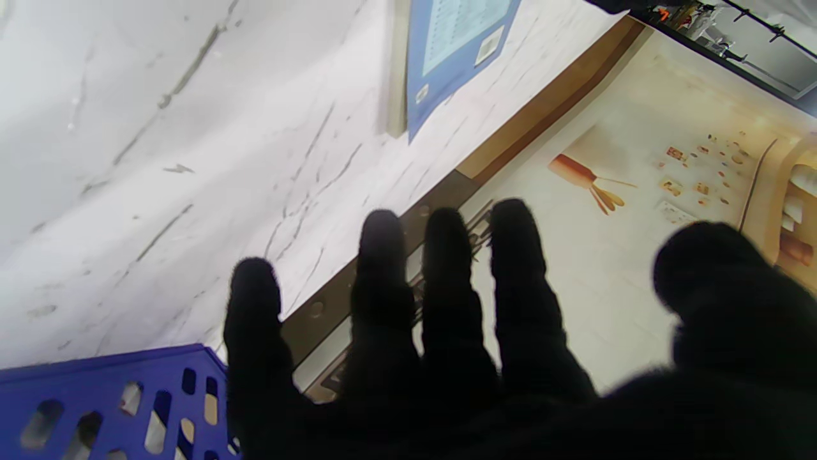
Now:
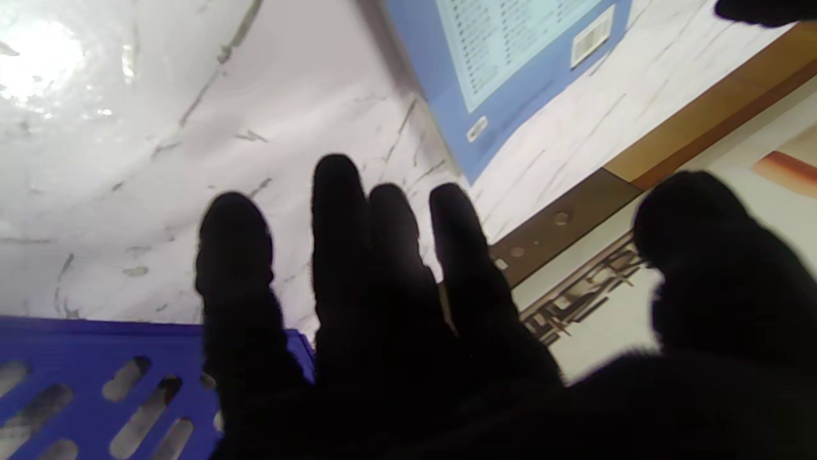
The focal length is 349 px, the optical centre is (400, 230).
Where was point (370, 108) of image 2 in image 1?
[285, 137]
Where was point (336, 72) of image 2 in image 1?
[260, 110]
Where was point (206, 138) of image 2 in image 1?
[137, 174]
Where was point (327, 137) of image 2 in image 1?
[247, 163]
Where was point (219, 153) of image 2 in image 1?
[148, 186]
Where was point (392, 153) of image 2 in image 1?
[300, 171]
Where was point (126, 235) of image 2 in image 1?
[40, 275]
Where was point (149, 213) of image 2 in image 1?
[68, 250]
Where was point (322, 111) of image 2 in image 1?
[245, 142]
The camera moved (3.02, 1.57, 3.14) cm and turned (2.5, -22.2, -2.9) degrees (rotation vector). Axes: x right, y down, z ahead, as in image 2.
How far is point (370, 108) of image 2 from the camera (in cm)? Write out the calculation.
Same point in image 1: (285, 137)
Lens distortion: small
Corrected for the turn = (285, 137) rotated by (-2.5, 22.2, 2.9) degrees = (429, 155)
Disparity in x = 429 - 370 = 59 px
Pixels from centre = 429 - 400 = 29 px
Depth = (focal length * move right - pixels from centre * move ahead) / disparity = (349 * 3.02 - 29 * 3.14) / 59 = (1053.98 - 91.06) / 59 = 962.92 / 59 = 16.3 cm
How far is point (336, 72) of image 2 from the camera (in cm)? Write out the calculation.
Same point in image 1: (260, 110)
Lens distortion: small
Corrected for the turn = (260, 110) rotated by (-2.5, 22.2, 2.9) degrees = (408, 131)
Disparity in x = 408 - 336 = 72 px
Pixels from centre = 408 - 400 = 8 px
Depth = (focal length * move right - pixels from centre * move ahead) / disparity = (349 * 3.02 - 8 * 3.14) / 72 = (1053.98 - 25.12) / 72 = 1028.86 / 72 = 14.3 cm
